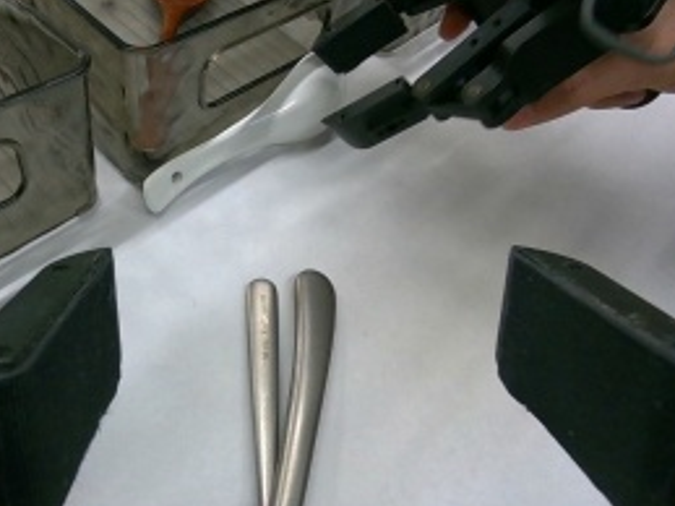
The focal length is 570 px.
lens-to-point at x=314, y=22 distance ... 0.323 m
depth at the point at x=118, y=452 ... 0.190 m
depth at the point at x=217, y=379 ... 0.215 m
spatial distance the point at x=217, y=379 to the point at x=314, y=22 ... 0.214 m
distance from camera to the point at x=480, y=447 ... 0.228 m
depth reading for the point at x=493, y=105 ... 0.211 m
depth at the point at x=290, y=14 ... 0.253 m
